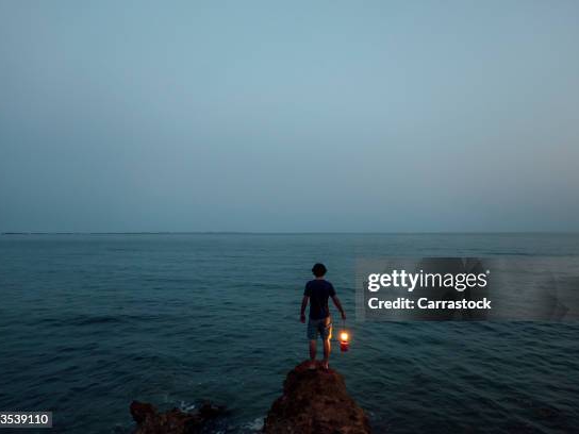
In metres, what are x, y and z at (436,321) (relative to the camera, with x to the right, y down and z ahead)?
(10.36, 7.41, 20.45)

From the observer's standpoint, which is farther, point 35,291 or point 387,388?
point 35,291

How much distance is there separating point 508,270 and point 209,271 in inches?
1800

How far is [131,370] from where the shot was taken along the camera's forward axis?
1314 centimetres

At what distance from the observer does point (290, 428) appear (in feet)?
20.6

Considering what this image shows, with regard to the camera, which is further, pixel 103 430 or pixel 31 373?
pixel 31 373

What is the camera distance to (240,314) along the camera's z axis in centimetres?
2211

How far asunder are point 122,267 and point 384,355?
5397cm

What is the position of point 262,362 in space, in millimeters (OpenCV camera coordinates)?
(-1261, 6865, 13901)

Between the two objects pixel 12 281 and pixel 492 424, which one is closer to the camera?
pixel 492 424

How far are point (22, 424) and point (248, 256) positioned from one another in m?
65.9

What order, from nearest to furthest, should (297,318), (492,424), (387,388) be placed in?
(492,424) → (387,388) → (297,318)

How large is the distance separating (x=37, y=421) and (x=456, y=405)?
1359 cm

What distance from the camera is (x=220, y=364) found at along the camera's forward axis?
45.1 ft

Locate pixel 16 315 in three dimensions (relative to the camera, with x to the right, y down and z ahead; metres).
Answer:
(-20.04, 7.30, 22.23)

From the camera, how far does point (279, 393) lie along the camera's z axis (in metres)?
11.1

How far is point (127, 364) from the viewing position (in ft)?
45.2

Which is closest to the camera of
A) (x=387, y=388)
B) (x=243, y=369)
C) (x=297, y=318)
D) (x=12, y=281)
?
(x=387, y=388)

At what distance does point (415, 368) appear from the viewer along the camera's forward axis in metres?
12.8

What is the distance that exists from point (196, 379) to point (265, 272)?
109ft

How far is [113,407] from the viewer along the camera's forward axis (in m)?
10.3

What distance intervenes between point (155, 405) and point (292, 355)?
6.40 metres

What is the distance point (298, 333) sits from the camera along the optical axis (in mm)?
18081
